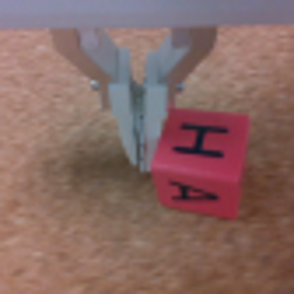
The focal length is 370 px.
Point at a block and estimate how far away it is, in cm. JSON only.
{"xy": [197, 166], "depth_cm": 14.3}
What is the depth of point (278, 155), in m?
0.184
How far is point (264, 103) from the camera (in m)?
0.206
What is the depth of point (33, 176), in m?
0.202
